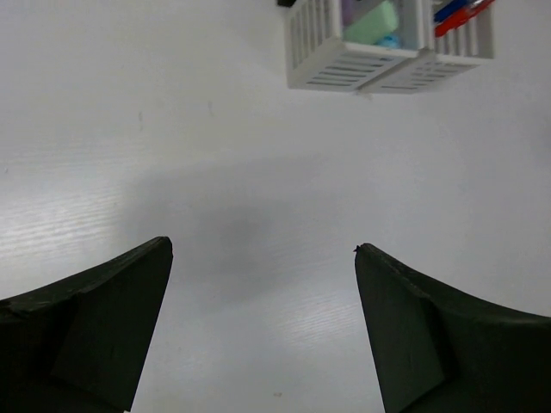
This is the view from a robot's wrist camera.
Let me know the depth of the white cups near (344, 64).
Answer:
29.2 centimeters
What depth would a depth sensor at the camera report for the surface at (384, 159)?
Answer:
39.3 centimeters
What is the distance between the camera and the surface at (232, 272)?
Answer:
33.0 centimeters
Which one's further back, the surface at (498, 17) or the surface at (142, 291)?
Answer:
the surface at (498, 17)
How far does the surface at (470, 85) lie from the point of view of this shot?
Answer:
44.2 centimeters
What's the camera depth reading for the surface at (504, 188)?
Answer:
46.6 centimeters
How far is the surface at (364, 138) from where the picture was taken?
Answer:
38.3 centimeters
